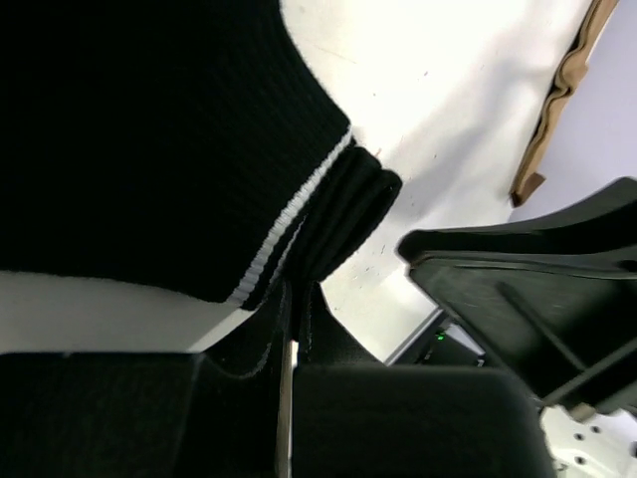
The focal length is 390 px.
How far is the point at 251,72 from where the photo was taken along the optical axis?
0.10 metres

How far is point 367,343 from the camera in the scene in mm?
310

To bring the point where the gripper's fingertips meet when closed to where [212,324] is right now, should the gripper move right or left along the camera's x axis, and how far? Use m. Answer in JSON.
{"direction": "left", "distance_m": 0.031}

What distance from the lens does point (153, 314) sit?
11.4 centimetres

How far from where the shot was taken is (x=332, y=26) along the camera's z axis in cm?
11.5

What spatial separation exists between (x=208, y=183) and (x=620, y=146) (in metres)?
0.65

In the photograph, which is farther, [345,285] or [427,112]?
[345,285]

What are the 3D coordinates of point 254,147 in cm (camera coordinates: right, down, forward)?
(-1.7, -2.5, 10.6)

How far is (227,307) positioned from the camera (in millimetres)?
141

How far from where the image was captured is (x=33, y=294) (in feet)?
0.27

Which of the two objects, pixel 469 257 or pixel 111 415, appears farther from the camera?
pixel 469 257

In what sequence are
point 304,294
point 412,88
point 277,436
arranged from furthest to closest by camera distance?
point 412,88, point 304,294, point 277,436

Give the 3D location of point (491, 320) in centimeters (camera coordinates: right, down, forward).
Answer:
(7.0, 3.2, 15.6)

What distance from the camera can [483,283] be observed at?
0.15 meters

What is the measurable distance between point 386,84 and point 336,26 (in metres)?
0.04

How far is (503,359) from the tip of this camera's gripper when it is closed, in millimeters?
91

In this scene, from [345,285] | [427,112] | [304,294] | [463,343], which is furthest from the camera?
[463,343]

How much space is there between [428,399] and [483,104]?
0.883ft

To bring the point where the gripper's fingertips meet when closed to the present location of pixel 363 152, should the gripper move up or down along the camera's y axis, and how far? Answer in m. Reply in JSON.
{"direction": "up", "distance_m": 0.050}

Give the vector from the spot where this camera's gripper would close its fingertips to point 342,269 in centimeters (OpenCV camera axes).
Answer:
(2.0, -0.3, 5.7)

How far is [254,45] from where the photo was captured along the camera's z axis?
92 millimetres

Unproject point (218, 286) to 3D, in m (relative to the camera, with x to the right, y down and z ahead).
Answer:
(-0.030, 0.014, 0.121)

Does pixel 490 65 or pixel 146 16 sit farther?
pixel 490 65

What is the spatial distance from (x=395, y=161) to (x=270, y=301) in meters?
0.11

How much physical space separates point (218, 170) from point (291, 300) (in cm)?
4.5

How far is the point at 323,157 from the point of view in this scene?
5.15 inches

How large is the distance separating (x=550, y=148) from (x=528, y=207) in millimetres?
100
